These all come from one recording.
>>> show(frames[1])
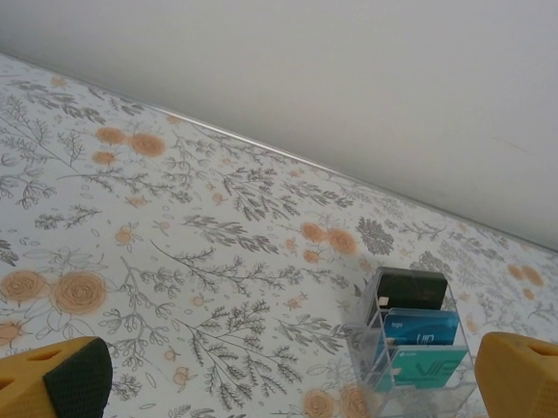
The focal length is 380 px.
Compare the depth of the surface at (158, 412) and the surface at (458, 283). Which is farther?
the surface at (458, 283)
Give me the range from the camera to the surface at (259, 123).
approximately 585mm
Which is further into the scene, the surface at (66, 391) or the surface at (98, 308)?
the surface at (98, 308)
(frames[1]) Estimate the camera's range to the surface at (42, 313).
approximately 289mm
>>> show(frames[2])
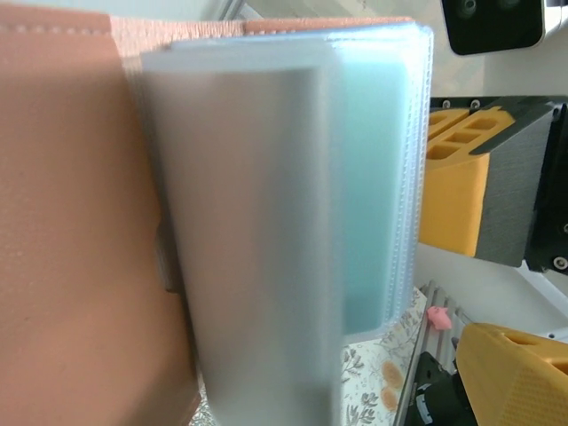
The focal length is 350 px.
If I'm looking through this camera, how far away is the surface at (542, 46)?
approximately 140mm
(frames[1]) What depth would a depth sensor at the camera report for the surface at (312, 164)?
approximately 563mm
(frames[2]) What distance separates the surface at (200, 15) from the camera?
approximately 774mm
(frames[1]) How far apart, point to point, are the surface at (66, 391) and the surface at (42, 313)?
approximately 254mm
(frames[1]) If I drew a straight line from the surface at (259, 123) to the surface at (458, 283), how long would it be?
approximately 368mm
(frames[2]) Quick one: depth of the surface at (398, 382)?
approximately 483mm
